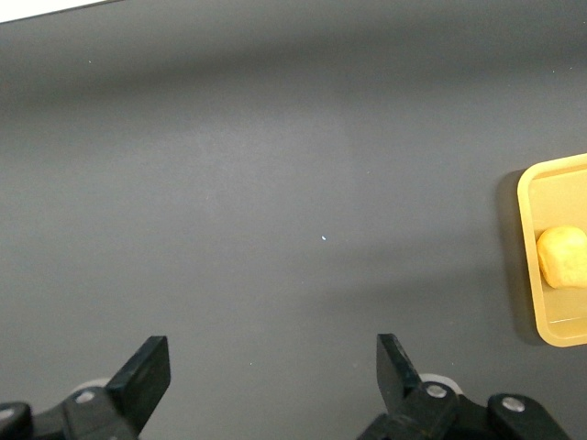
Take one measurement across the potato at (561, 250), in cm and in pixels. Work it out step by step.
Real span ≈ 8.4 cm
Edges: (561, 226), (561, 288)
Span in the image = 288 - 226 = 62 px
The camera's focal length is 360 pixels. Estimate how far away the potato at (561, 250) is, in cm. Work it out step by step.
Depth = focal length * real span / span in the image = 360 * 8.4 / 62 = 48.8 cm
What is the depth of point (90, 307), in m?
0.554
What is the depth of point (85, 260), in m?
0.546
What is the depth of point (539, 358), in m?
0.531
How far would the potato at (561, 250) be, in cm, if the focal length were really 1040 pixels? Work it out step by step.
Depth = focal length * real span / span in the image = 1040 * 8.4 / 62 = 140.9 cm
